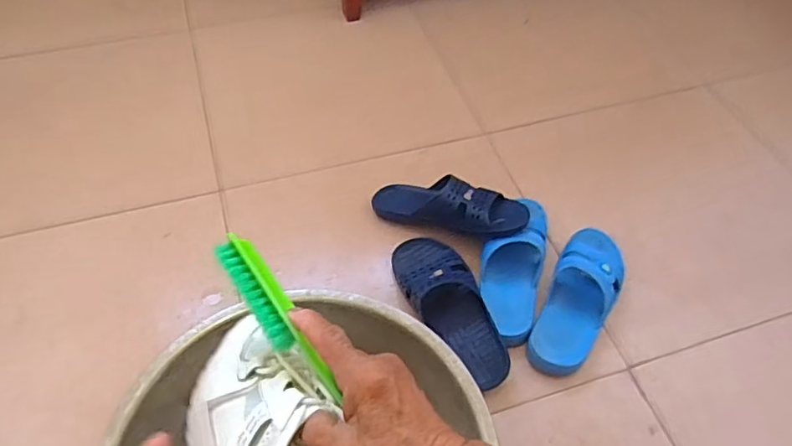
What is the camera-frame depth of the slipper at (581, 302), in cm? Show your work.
Edge pixels: (605, 232), (551, 376)
Actual size across the view ≈ 22.3 cm
Apparent size = √((605 − 551)² + (376 − 232)²) = 154 px
Focal length ≈ 580 px
Depth = focal length × actual size / apparent size = 580 × 22.3 / 154 = 84.0 cm
